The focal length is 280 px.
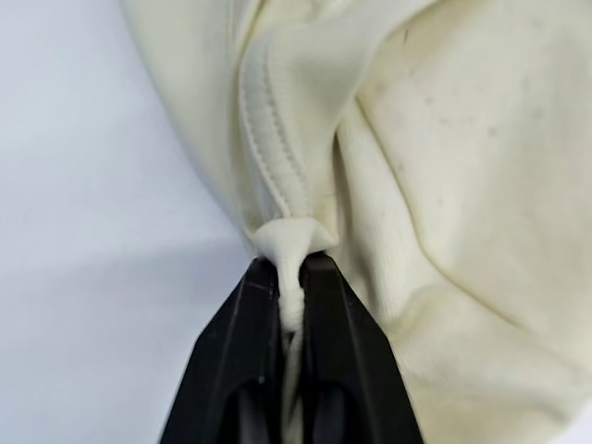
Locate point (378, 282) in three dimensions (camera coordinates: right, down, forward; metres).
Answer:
(0.024, 0.013, 0.081)

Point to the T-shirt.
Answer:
(462, 139)

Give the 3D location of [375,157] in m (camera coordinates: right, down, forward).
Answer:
(0.023, -0.024, 0.083)

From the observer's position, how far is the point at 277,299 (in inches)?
2.58

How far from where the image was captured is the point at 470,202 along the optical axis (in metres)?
0.09

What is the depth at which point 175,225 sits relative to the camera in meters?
0.10

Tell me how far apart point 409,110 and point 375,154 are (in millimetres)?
17

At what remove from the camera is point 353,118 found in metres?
0.08

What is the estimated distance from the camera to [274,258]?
69mm

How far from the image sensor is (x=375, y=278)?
0.266 feet

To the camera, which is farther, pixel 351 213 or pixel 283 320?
pixel 351 213

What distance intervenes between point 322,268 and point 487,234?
0.06m

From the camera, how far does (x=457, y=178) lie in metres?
0.09

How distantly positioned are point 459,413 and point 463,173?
0.07 meters

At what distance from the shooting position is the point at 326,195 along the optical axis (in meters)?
0.09

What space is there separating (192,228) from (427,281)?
82 millimetres

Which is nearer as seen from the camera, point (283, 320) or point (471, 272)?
point (283, 320)
